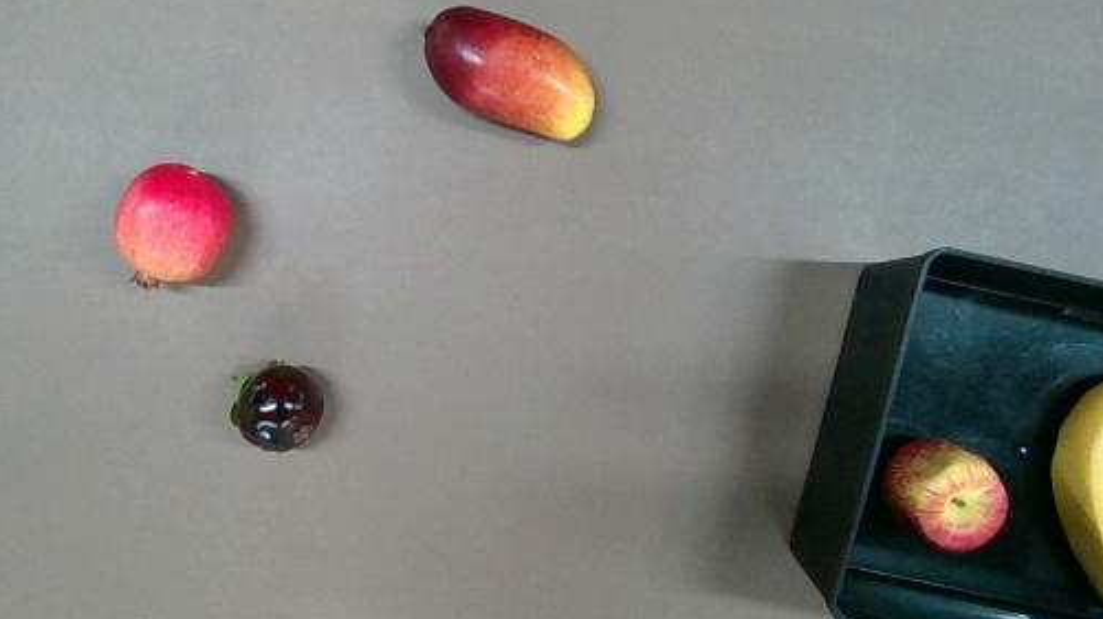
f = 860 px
Which side of the image centre is crowded by the banana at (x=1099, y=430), left or right?

right

If some code reports x(the banana) < x(the oblong red-yellow fruit at (x=498, y=67)) for this photo, which way across the image, right or left, does its x-axis run?

left

A scan reads the image's pixels row by row starting from the top. Which does it reach first, the oblong red-yellow fruit at (x=498, y=67) or the banana?

the oblong red-yellow fruit

